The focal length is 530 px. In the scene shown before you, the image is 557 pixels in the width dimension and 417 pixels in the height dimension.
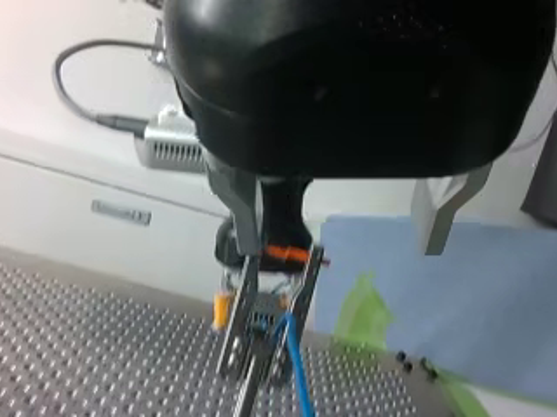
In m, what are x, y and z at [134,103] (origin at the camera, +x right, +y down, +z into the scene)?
(-0.343, -0.251, 1.290)

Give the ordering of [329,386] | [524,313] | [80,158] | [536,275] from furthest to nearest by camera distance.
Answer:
[80,158], [536,275], [524,313], [329,386]

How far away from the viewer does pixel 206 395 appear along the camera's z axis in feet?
1.370

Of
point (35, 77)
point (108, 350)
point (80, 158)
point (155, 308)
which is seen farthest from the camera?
point (35, 77)

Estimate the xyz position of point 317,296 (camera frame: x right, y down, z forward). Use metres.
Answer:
(0.069, 0.156, 0.929)

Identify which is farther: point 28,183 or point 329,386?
point 28,183

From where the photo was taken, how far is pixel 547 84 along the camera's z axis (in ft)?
4.080

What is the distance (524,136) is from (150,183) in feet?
2.877

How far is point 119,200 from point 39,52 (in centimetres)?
46.6

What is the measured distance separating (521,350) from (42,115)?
114.9cm

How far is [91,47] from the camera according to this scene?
50.31 inches

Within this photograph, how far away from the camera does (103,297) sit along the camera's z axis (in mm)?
560

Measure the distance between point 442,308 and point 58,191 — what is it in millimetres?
772

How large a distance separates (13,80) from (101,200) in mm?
443

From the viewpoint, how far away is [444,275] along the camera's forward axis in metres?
0.967

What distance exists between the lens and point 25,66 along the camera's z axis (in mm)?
1281

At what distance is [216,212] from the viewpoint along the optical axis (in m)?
1.091

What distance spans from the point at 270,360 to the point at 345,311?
44.2cm

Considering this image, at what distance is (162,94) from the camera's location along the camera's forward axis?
1288 millimetres

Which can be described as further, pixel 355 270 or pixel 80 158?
pixel 80 158

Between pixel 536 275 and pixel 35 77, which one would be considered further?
pixel 35 77

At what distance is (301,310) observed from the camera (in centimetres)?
22.7

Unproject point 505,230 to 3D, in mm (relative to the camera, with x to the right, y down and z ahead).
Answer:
(472, 45, 1084)
